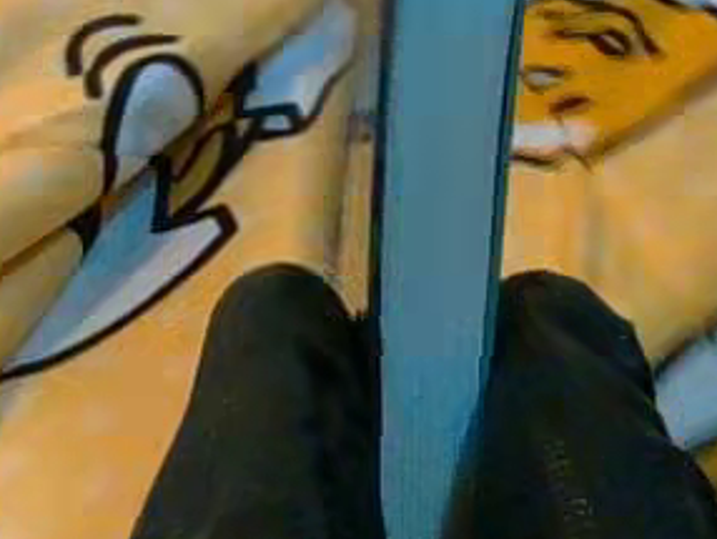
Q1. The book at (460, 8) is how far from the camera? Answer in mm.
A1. 68

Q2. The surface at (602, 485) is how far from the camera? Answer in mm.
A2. 65

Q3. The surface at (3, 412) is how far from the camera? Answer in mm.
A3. 304

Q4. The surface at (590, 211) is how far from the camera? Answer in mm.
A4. 333

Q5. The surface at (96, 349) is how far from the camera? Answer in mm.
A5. 320

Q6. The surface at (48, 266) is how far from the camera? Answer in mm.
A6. 333

